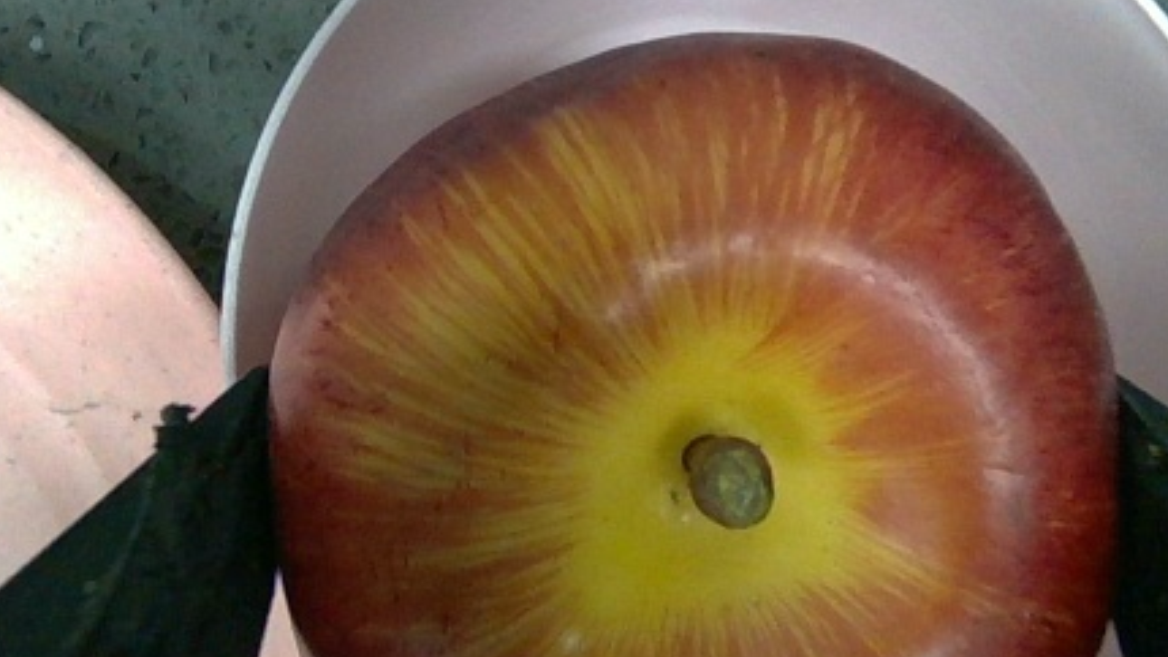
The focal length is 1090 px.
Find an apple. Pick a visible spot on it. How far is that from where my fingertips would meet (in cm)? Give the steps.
Where the fingertips would meet: at (681, 408), depth ≈ 10.2 cm
Apple: at (696, 378), depth ≈ 8.1 cm
Forward = object depth - fingertip depth = 8.1 - 10.2 = -2.1 cm
Right of the fingertips ≈ -0.1 cm
Down from the fingertips ≈ -0.6 cm
Distance = √(forward² + right² + down²) = √((-2.1)² + (-0.1)² + (-0.6)²) = 2.2 cm
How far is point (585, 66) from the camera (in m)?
0.092
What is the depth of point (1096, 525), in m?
0.083
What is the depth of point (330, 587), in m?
0.083
